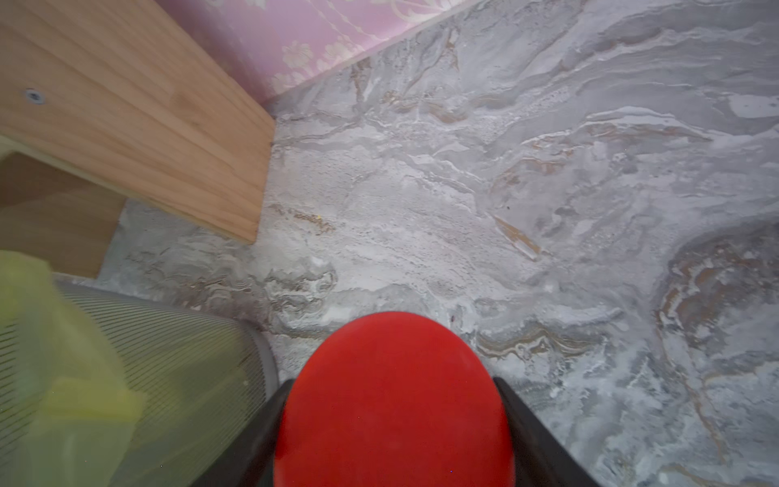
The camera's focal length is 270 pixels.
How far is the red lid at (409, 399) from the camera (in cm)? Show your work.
True span ≈ 6.1 cm
Edge pixels: (287, 399), (500, 399)
Span in pixels = 500 - 287 = 213 px
Depth = focal length · true span / span in pixels = 270 · 6.1 / 213 = 7.7 cm
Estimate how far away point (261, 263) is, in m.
0.35
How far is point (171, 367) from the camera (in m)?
0.20
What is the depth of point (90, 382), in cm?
14.7
